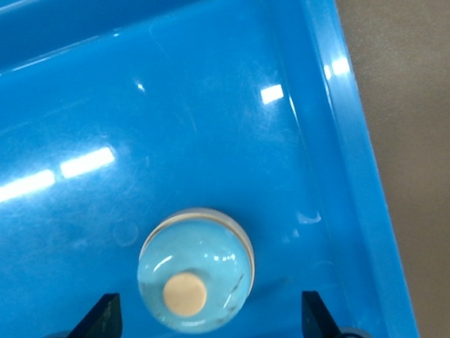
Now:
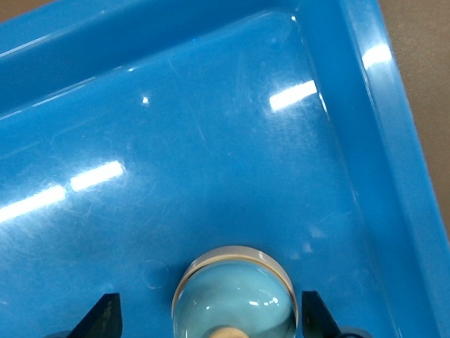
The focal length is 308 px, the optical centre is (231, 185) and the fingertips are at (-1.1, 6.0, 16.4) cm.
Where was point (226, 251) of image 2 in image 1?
[194, 211]
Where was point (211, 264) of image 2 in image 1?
[178, 221]
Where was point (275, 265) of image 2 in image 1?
[243, 233]
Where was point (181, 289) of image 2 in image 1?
[148, 242]
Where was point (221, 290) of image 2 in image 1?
[183, 243]
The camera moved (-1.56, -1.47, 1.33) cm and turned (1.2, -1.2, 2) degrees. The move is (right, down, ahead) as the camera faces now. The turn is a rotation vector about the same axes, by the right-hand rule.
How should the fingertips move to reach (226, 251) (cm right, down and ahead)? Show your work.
Same point in image 1: (194, 211)
Lens distortion: small
With the camera's turn undone = (194, 211) rotated by (-1.2, 1.2, -2) degrees = (202, 219)
Shift in y = 219 − 251 = -32 px
Pixels from centre = 219 − 185 = 34 px
Depth = (focal length × move down − pixels from centre × move ahead) / shift = (308 × (-1.47) − 34 × 1.33) / (-32) = (-452.76 − 45.22) / (-32) = -497.98 / (-32) = 15.6 cm
Right of the camera = (x − centre x) × depth / focal length = (226 − 231) × 15.6 / 308 = -0.3 cm
Down from the camera = (y − centre y) × depth / focal length = (251 − 185) × 15.6 / 308 = 3.3 cm
From the fingertips = (right, down, depth) − fingertips = (-0.3, 3.3, 15.6) − (-1.1, 6.0, 16.4) = (0.8, -2.7, -0.8) cm
Between the fingers? no
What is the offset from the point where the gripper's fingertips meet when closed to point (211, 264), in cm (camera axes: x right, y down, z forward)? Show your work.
Same point in image 1: (178, 221)
Lens distortion: small
With the camera's turn undone = (178, 221) rotated by (-1.2, 1.2, -2) degrees = (186, 229)
Shift in y = 229 − 264 = -35 px
Pixels from centre = 229 − 185 = 44 px
Depth = (focal length × move down − pixels from centre × move ahead) / shift = (308 × (-1.47) − 44 × 1.33) / (-35) = (-452.76 − 58.52) / (-35) = -511.28 / (-35) = 14.6 cm
Right of the camera = (x − centre x) × depth / focal length = (211 − 231) × 14.6 / 308 = -0.9 cm
Down from the camera = (y − centre y) × depth / focal length = (264 − 185) × 14.6 / 308 = 3.7 cm
From the fingertips = (right, down, depth) − fingertips = (-0.9, 3.7, 14.6) − (-1.1, 6.0, 16.4) = (0.2, -2.3, -1.8) cm
Between the fingers? no
